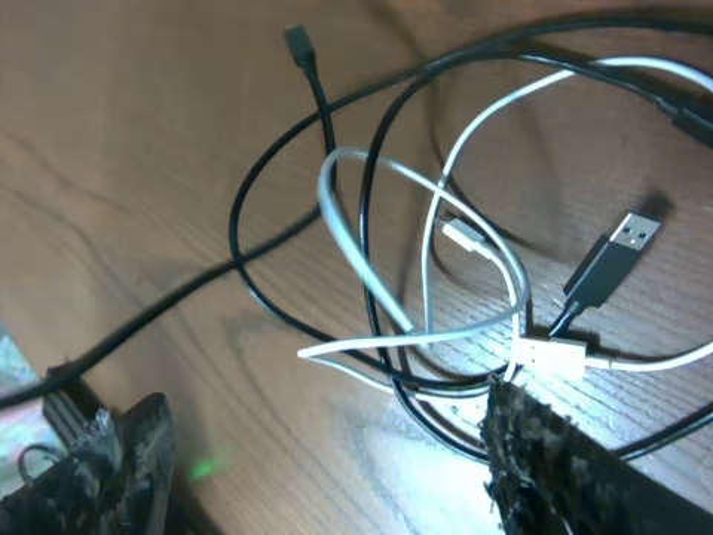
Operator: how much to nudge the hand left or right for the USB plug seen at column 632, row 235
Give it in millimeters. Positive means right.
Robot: +119
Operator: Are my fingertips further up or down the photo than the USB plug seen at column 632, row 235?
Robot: down
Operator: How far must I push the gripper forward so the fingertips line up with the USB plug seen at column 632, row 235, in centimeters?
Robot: 9.8
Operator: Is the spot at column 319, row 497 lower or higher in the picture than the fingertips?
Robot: lower
